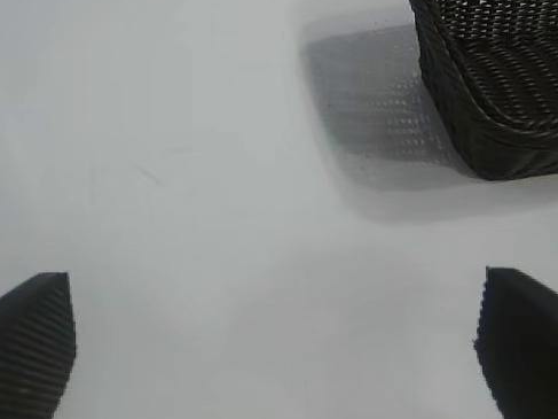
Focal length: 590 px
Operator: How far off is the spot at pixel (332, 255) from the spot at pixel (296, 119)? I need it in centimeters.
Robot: 13.6
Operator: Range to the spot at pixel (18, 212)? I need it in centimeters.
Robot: 47.0
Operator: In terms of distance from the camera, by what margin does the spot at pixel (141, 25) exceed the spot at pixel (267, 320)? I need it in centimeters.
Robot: 17.7
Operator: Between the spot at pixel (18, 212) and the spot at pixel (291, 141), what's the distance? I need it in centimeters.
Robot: 22.5
